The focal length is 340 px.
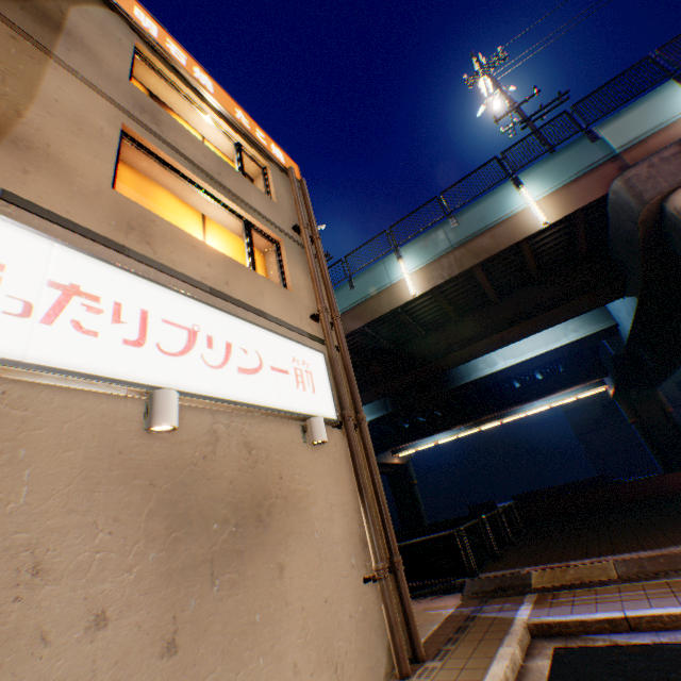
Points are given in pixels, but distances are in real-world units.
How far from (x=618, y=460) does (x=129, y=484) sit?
56.0 metres

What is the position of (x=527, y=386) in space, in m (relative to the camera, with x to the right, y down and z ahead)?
(15.56, 3.86, 28.38)

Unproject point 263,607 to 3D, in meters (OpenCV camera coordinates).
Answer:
(-0.88, 3.05, 3.90)

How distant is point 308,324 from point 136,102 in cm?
507

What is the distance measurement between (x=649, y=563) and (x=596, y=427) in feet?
143

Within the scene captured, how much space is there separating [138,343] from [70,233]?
1.57 meters

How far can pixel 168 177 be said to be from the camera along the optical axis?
645cm

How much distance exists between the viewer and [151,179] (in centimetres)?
637

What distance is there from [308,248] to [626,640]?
29.6ft

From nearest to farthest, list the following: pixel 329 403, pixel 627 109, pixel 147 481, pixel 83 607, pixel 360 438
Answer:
pixel 83 607 → pixel 147 481 → pixel 329 403 → pixel 360 438 → pixel 627 109

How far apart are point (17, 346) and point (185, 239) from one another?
10.3 feet

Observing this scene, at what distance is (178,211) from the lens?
21.6 feet

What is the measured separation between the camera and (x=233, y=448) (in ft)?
14.8

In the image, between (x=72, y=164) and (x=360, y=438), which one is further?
(x=360, y=438)

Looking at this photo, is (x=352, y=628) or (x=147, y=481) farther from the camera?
(x=352, y=628)

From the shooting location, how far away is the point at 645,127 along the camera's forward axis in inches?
420

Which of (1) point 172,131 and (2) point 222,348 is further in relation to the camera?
(1) point 172,131

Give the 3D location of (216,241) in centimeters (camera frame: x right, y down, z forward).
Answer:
(-261, -209, 717)

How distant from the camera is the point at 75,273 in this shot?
356 centimetres

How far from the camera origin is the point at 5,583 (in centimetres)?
243

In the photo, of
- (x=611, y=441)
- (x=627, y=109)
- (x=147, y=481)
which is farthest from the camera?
(x=611, y=441)

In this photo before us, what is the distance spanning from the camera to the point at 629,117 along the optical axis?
36.1 feet

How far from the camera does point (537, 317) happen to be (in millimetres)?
14320
